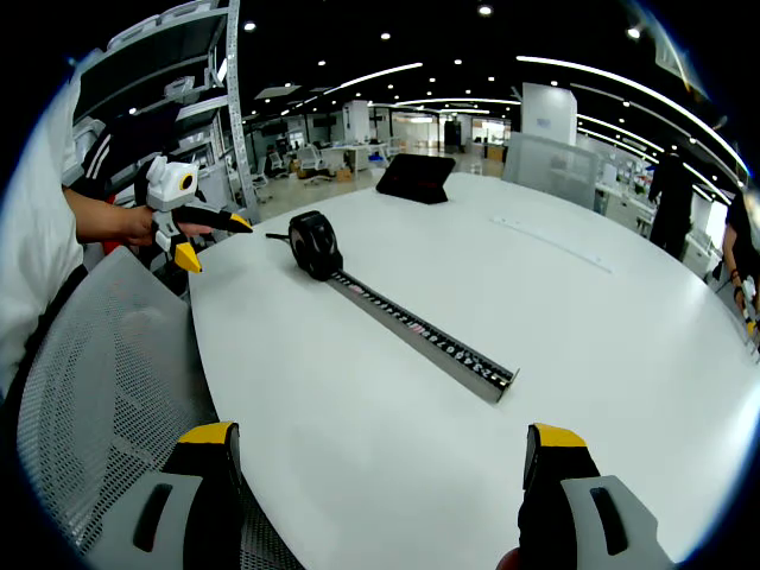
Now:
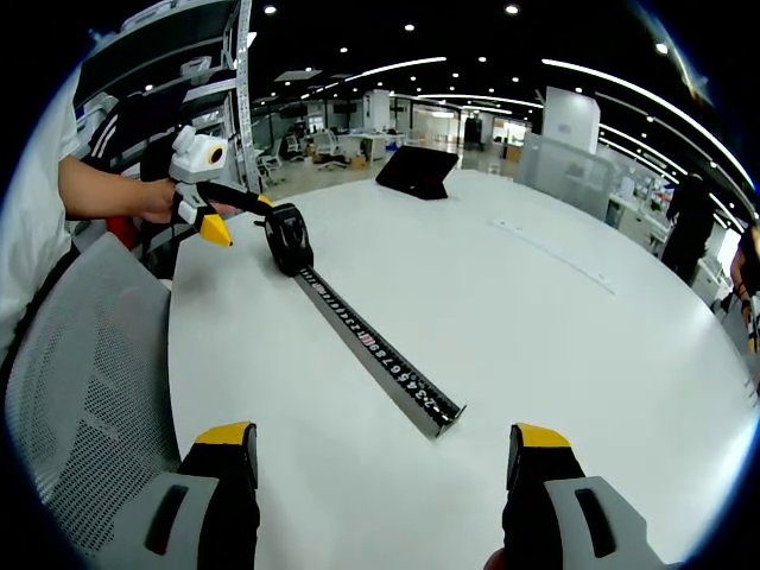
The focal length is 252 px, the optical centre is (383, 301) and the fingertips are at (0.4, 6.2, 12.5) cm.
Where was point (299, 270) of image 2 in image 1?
[331, 274]
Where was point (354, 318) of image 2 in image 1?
[399, 311]
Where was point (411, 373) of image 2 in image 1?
[464, 351]
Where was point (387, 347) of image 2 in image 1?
[437, 332]
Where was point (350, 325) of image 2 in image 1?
[398, 318]
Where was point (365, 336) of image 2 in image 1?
[414, 326]
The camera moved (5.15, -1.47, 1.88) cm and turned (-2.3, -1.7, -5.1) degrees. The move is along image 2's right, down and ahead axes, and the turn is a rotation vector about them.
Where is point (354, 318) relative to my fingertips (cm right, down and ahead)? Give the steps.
In image 1: (399, 311)
Lens distortion: small
Without the rotation = (399, 311) rotated by (2.3, 1.7, 5.1) degrees = (406, 303)
Parallax in x = 406 - 354 = 52 px
Pixels from centre = 406 - 383 = 23 px
Depth = (focal length * move right - pixels from centre * move ahead) / parallax = (252 * 5.15 - 23 * 1.88) / 52 = (1297.8 - 43.24) / 52 = 1254.56 / 52 = 24.1 cm
Right of the camera = (x - centre x) * depth / focal length = (354 - 383) * 24.1 / 252 = -2.8 cm
Down from the camera = (y - centre y) * depth / focal length = (318 - 301) * 24.1 / 252 = 1.6 cm
Offset = (right, down, depth) - fingertips = (-2.8, 1.6, 24.1) - (0.4, 6.2, 12.5) = (-3.2, -4.6, 11.6) cm
Would closing now pinch that exact spot? no
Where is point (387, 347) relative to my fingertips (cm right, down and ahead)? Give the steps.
In image 1: (437, 332)
Lens distortion: small
Without the rotation = (437, 332) rotated by (2.3, 1.7, 5.1) degrees = (442, 327)
Parallax in x = 442 - 387 = 55 px
Pixels from centre = 442 - 383 = 59 px
Depth = (focal length * move right - pixels from centre * move ahead) / parallax = (252 * 5.15 - 59 * 1.88) / 55 = (1297.8 - 110.92) / 55 = 1186.88 / 55 = 21.6 cm
Right of the camera = (x - centre x) * depth / focal length = (387 - 383) * 21.6 / 252 = 0.3 cm
Down from the camera = (y - centre y) * depth / focal length = (347 - 301) * 21.6 / 252 = 3.9 cm
Offset = (right, down, depth) - fingertips = (0.3, 3.9, 21.6) - (0.4, 6.2, 12.5) = (-0.1, -2.3, 9.1) cm
Would closing now pinch that exact spot? no
